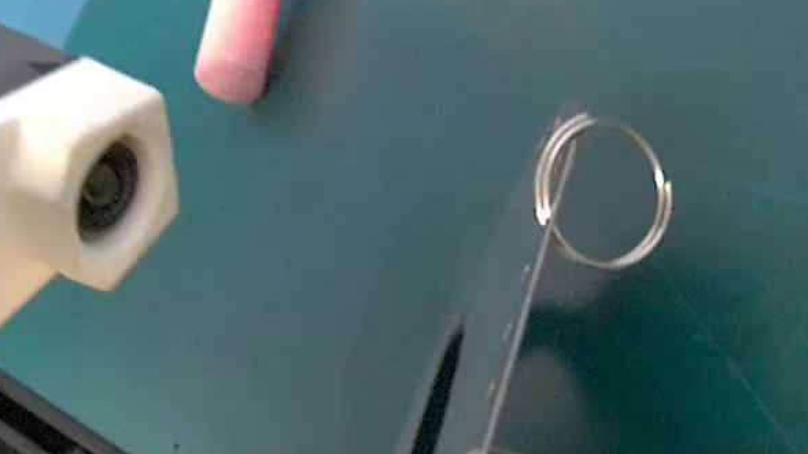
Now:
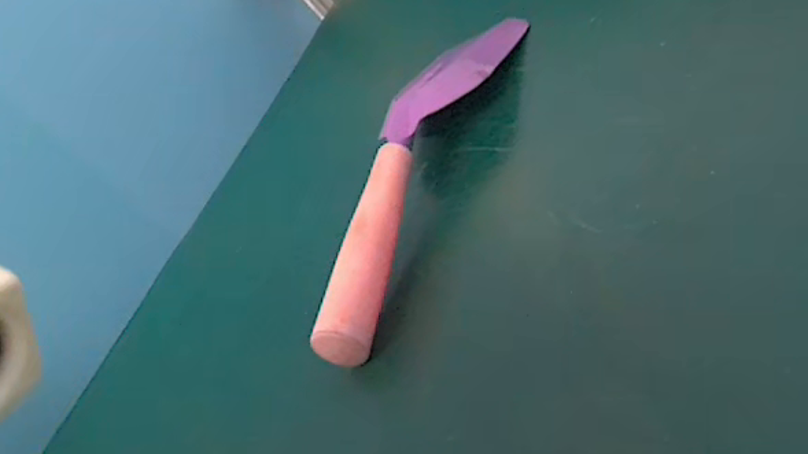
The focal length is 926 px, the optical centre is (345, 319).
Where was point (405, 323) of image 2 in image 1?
[304, 42]
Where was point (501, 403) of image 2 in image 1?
[401, 109]
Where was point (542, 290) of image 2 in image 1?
out of view
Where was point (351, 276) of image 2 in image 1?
out of view
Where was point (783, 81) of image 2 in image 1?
out of view
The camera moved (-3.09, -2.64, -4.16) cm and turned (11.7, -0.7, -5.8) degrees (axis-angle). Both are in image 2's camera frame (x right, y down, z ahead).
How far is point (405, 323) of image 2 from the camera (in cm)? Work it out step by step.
In image 1: (304, 42)
Lens distortion: small, but non-square pixels can throw off triangulation
Depth ≈ 38.9 cm
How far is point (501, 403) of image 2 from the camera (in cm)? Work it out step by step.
In image 1: (401, 109)
Lens distortion: small, but non-square pixels can throw off triangulation
Depth ≈ 31.4 cm
